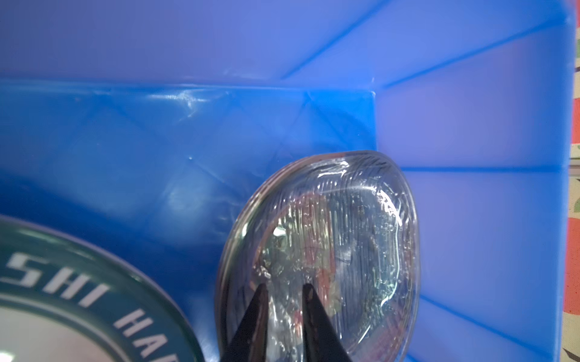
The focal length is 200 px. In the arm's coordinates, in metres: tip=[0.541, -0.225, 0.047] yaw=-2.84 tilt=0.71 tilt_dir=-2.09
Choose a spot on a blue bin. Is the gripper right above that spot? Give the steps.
Blue bin: pixel (136, 165)
Going straight down, the gripper lands at: (276, 287)
Gap right in the picture: about -0.057 m
Gap up in the picture: about 0.055 m
Picture right, in the arm's axes = (cos(yaw), sin(yaw)) = (cos(-2.84), sin(-2.84)) = (-0.955, -0.297)
Picture up, in the arm's axes = (-sin(yaw), cos(yaw)) = (0.297, -0.955)
Move = gap right * picture right + gap up * picture up = -0.057 * (-0.955, -0.297) + 0.055 * (0.297, -0.955) = (0.071, -0.036) m
Target = tip + move = (0.541, -0.225) + (0.071, -0.036) = (0.612, -0.261) m
Length of the move = sqrt(0.071^2 + (-0.036)^2) = 0.080 m
Lined up (within 0.02 m)? 0.080 >= 0.02, so no
